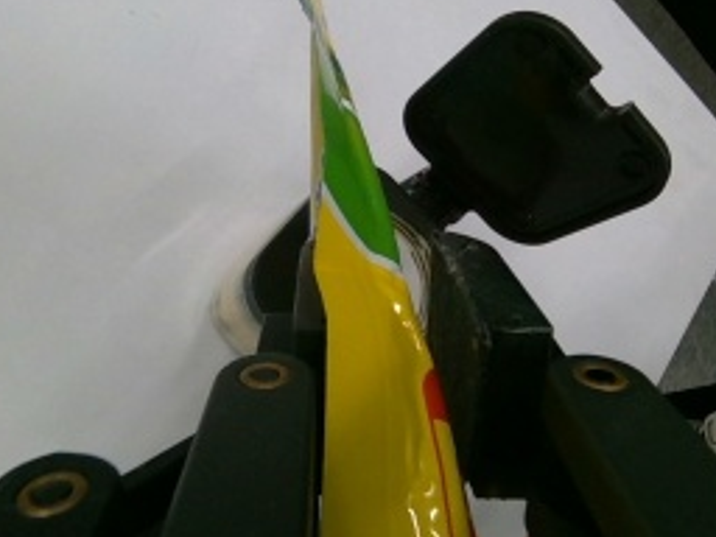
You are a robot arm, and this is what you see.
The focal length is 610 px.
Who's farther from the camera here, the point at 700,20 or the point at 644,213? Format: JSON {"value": "point at 700,20"}
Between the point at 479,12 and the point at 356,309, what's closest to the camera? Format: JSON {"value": "point at 356,309"}
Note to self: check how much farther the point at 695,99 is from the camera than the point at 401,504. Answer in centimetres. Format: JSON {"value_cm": 36.6}
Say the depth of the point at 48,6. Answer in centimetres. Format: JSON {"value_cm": 26.9}
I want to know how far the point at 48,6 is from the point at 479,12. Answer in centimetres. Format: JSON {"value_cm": 24.0}
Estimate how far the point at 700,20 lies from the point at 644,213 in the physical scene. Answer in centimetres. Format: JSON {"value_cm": 105.0}
